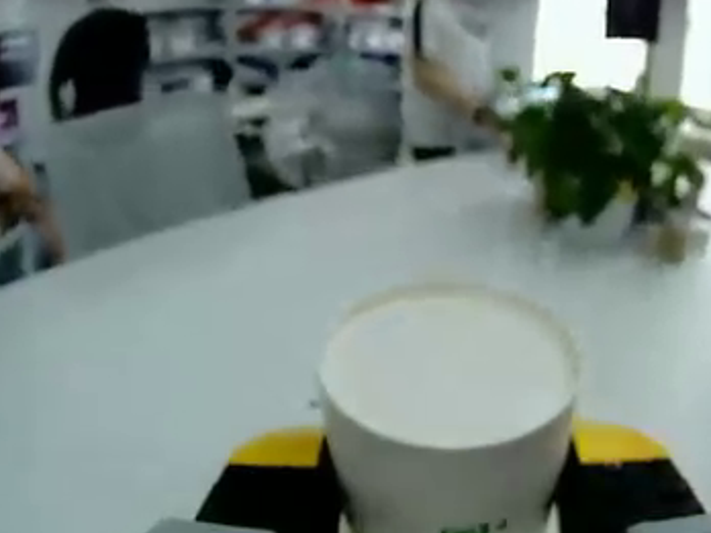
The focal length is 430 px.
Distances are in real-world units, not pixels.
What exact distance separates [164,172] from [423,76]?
0.882m

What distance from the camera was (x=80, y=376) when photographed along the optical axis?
0.442 m

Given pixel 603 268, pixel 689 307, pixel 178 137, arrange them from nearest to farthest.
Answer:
pixel 689 307 < pixel 603 268 < pixel 178 137

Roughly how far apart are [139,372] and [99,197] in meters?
0.492

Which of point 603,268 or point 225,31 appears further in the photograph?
point 225,31

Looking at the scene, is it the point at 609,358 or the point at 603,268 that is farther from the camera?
the point at 603,268

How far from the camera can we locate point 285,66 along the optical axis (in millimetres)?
4829

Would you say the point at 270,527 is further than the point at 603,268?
No

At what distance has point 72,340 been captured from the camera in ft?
1.668

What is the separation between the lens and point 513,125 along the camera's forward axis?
27.17 inches

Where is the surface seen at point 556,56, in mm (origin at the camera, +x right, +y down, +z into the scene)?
(2635, -2860, 4935)

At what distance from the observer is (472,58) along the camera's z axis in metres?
1.319

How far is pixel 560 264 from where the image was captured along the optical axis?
65.1cm

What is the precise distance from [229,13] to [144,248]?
4.562m

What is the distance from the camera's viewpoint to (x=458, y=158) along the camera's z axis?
4.345 feet

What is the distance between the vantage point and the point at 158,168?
852 millimetres

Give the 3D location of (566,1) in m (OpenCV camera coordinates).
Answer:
(2.696, -3.579, 4.534)

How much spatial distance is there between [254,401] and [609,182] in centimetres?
60.9

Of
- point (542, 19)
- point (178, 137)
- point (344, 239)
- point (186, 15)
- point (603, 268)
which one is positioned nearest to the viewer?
point (603, 268)

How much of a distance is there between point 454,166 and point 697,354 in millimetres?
920

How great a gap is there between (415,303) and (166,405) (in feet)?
1.320

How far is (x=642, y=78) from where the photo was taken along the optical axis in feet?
5.706

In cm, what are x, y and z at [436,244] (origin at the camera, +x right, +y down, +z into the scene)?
(13.9, -3.8, 74.1)
